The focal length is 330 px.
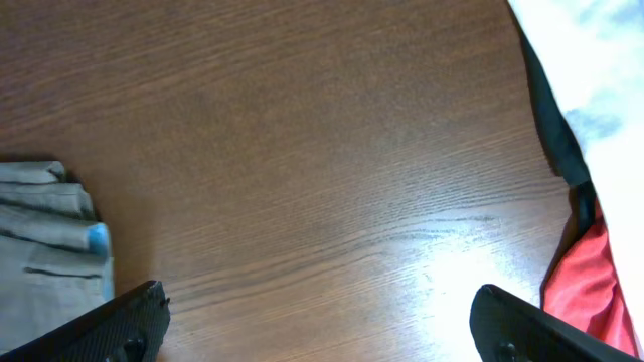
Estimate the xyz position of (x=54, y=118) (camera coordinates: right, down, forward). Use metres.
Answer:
(-0.191, -0.044, 0.233)

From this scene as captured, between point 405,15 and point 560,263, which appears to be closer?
point 405,15

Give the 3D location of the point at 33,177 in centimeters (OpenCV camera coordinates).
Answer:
(-21.3, -0.2, 24.1)

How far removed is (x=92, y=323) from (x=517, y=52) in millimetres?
296

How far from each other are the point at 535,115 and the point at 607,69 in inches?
1.96

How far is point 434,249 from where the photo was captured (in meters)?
0.28

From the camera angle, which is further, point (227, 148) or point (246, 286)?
point (246, 286)

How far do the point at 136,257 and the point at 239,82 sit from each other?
162 millimetres

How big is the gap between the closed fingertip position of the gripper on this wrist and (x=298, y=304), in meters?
0.20

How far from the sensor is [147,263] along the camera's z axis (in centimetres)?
26.2

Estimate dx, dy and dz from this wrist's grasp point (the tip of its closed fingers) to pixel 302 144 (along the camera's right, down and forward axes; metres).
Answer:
(-0.013, -0.062, 0.155)

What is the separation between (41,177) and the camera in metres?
0.24

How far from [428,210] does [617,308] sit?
20.4cm

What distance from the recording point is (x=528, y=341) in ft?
0.23

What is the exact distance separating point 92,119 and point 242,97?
0.360 feet

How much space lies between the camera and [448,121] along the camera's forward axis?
0.25 metres

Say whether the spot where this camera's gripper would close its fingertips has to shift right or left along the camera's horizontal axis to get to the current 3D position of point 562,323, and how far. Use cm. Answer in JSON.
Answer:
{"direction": "right", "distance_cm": 5.2}

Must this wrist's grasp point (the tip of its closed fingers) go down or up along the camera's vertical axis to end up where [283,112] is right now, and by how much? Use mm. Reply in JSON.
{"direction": "up", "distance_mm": 85}

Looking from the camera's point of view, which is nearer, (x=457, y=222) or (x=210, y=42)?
(x=210, y=42)

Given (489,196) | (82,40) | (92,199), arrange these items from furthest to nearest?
(489,196) → (92,199) → (82,40)

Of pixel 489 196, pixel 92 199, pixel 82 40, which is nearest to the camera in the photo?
pixel 82 40

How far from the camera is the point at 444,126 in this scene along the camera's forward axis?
25.5 cm

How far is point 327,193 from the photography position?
0.26 metres

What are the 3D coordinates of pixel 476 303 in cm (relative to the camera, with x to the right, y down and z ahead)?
(4.5, 3.6, 9.4)

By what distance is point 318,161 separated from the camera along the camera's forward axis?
254mm

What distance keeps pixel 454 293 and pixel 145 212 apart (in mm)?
269

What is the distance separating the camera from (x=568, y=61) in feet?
0.76
